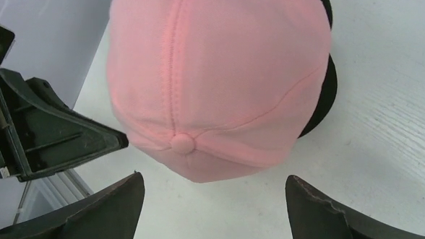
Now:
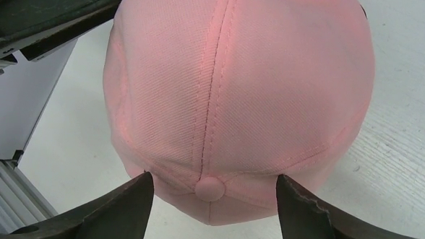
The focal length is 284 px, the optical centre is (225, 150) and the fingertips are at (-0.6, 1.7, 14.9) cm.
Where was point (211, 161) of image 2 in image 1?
[179, 119]
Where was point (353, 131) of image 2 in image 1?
[306, 91]
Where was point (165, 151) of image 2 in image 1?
[144, 113]
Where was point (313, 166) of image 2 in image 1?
[271, 121]
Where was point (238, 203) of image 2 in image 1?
[210, 157]
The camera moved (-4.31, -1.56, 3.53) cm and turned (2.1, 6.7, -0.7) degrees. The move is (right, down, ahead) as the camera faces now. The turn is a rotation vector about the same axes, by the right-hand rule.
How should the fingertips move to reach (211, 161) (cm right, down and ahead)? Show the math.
In image 1: (179, 119)
Lens distortion: small
Corrected for the turn = (179, 119) rotated by (-2.1, -6.7, 0.7) degrees = (145, 128)
Disparity in x = 145 − 211 = -66 px
Pixels from centre = 145 − 225 = -80 px
Depth = (focal length × move right − pixels from centre × move ahead) ÷ disparity = (284 × (-4.31) − (-80) × 3.53) ÷ (-66) = (-1224.04 − (-282.4)) ÷ (-66) = -941.64 ÷ (-66) = 14.3 cm
Right of the camera = (x − centre x) × depth ÷ focal length = (211 − 225) × 14.3 ÷ 284 = -0.7 cm
Down from the camera = (y − centre y) × depth ÷ focal length = (161 − 150) × 14.3 ÷ 284 = 0.6 cm
Offset = (right, down, depth) − fingertips = (-0.7, 0.6, 14.3) − (-0.6, 1.7, 14.9) = (-0.1, -1.1, -0.6) cm
Between the fingers? maybe
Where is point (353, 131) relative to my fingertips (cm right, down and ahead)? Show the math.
In image 1: (306, 91)
Lens distortion: small
Corrected for the turn = (306, 91) rotated by (-2.1, -6.7, 0.7) degrees = (271, 104)
Disparity in x = 271 − 353 = -82 px
Pixels from centre = 271 − 225 = 46 px
Depth = (focal length × move right − pixels from centre × move ahead) ÷ disparity = (284 × (-4.31) − 46 × 3.53) ÷ (-82) = (-1224.04 − 162.38) ÷ (-82) = -1386.42 ÷ (-82) = 16.9 cm
Right of the camera = (x − centre x) × depth ÷ focal length = (353 − 225) × 16.9 ÷ 284 = 7.6 cm
Down from the camera = (y − centre y) × depth ÷ focal length = (131 − 150) × 16.9 ÷ 284 = -1.1 cm
Offset = (right, down, depth) − fingertips = (7.6, -1.1, 16.9) − (-0.6, 1.7, 14.9) = (8.2, -2.8, 2.0) cm
Between the fingers? no
